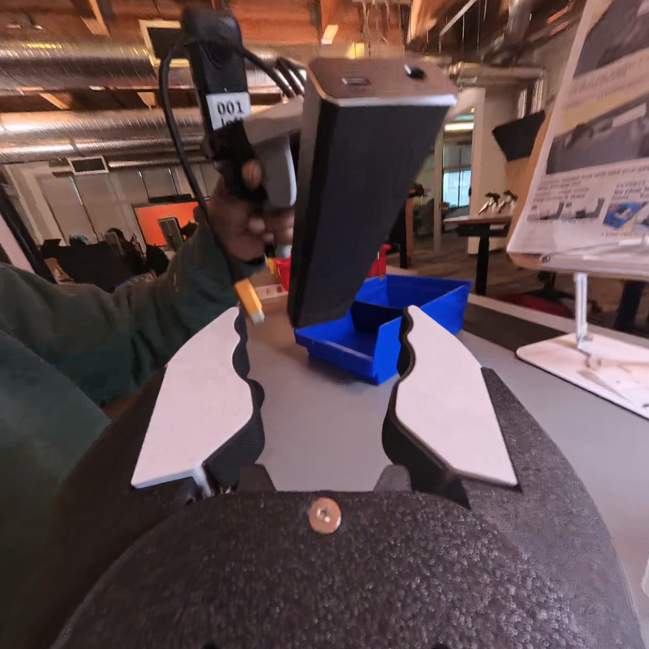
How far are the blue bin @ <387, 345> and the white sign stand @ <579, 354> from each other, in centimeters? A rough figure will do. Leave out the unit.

30

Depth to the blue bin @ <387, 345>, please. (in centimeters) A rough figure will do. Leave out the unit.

40

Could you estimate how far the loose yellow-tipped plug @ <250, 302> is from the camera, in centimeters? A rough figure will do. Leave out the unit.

18

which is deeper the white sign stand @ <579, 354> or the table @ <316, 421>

white sign stand

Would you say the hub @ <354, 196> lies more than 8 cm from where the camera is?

Yes.

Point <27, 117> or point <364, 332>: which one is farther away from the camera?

point <27, 117>

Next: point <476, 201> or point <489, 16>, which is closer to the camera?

point <489, 16>

